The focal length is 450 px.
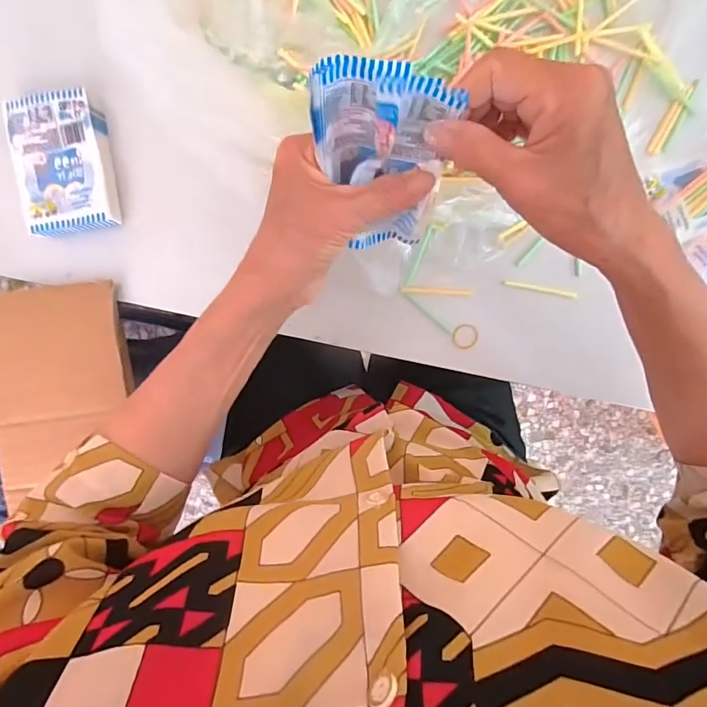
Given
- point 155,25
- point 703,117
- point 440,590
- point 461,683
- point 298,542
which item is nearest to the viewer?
point 461,683

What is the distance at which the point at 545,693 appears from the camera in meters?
0.18

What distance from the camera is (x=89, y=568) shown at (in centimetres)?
24.1

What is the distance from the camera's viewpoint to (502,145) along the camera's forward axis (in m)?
0.22

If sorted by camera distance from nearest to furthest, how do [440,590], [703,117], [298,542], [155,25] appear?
[440,590], [298,542], [155,25], [703,117]

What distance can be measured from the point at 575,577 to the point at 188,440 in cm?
23.0

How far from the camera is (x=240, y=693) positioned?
17.9 centimetres

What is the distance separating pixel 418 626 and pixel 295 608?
0.06 metres

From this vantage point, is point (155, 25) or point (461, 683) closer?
point (461, 683)

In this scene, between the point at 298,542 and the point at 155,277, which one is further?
the point at 155,277

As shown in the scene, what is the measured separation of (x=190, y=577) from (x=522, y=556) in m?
0.16

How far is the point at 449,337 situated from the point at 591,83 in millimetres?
214

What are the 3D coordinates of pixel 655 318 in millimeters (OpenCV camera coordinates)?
(166, -19, 247)

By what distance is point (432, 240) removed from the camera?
36.5 cm

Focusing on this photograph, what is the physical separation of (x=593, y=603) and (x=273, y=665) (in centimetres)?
14.3

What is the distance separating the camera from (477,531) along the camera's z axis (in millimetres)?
237

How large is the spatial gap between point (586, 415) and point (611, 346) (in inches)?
30.98

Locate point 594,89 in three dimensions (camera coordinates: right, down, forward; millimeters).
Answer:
(105, -116, 197)

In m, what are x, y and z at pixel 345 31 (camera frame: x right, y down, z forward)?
(-0.006, -0.250, 0.349)

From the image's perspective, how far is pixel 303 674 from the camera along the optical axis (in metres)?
0.18

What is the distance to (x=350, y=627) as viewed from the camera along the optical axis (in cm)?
19.8

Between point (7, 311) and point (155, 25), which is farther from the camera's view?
point (7, 311)

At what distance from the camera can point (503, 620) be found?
20.0 cm
